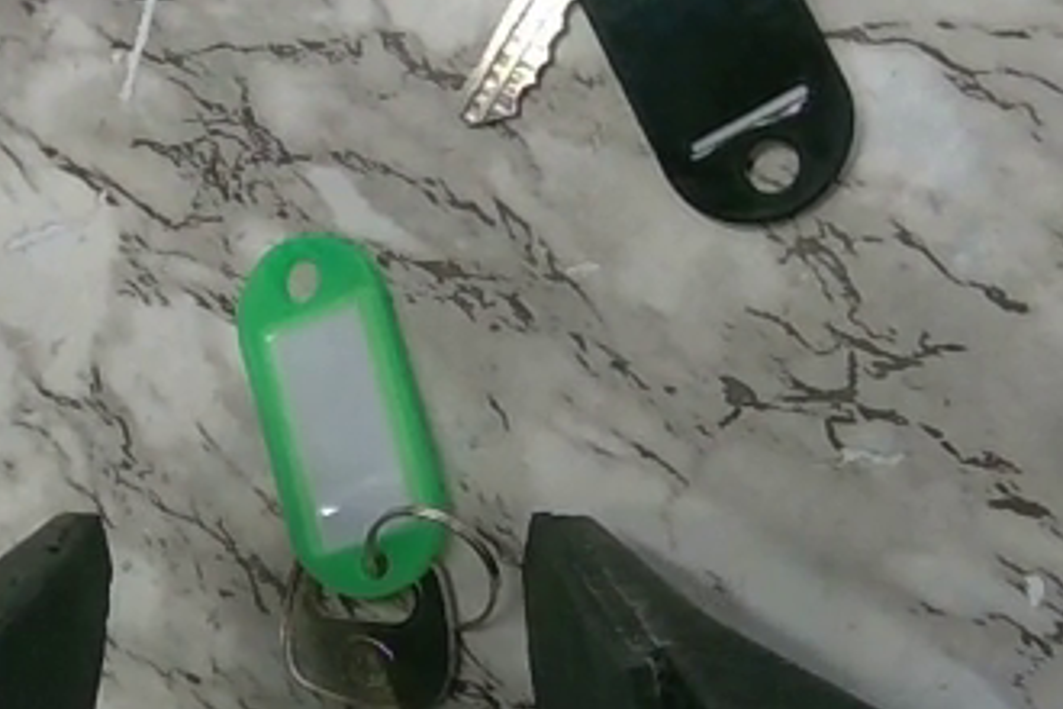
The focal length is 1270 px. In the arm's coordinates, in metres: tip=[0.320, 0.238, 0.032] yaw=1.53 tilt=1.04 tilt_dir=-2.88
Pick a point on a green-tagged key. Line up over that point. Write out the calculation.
Green-tagged key: at (320, 343)
Where the gripper would land: (371, 531)
Gap right in the picture ~ -0.007 m
Gap up in the picture ~ 0.025 m
Picture right, in the arm's axes = (cos(yaw), sin(yaw)) = (cos(1.53), sin(1.53)) = (0.041, 0.999)
Picture up, in the arm's axes = (-sin(yaw), cos(yaw)) = (-0.999, 0.041)
Move = gap right * picture right + gap up * picture up = -0.007 * (0.041, 0.999) + 0.025 * (-0.999, 0.041) = (-0.025, -0.006) m
Target = tip + move = (0.320, 0.238) + (-0.025, -0.006) = (0.295, 0.232) m
Distance to move = sqrt((-0.025)**2 + (-0.006)**2) = 0.026 m
Lined up to begin with (within 0.02 m)? 0.026 >= 0.02, so no
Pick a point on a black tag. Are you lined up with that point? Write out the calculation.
Black tag: at (700, 17)
Where the gripper would land: (371, 531)
Gap right in the picture ~ 0.045 m
Gap up in the picture ~ 0.059 m
Picture right, in the arm's axes = (cos(yaw), sin(yaw)) = (cos(1.53), sin(1.53)) = (0.041, 0.999)
Picture up, in the arm's axes = (-sin(yaw), cos(yaw)) = (-0.999, 0.041)
Move = gap right * picture right + gap up * picture up = 0.045 * (0.041, 0.999) + 0.059 * (-0.999, 0.041) = (-0.057, 0.047) m
Target = tip + move = (0.320, 0.238) + (-0.057, 0.047) = (0.263, 0.285) m
Distance to move = sqrt((-0.057)**2 + 0.047**2) = 0.074 m
Lined up (within 0.02 m)? 0.074 >= 0.02, so no
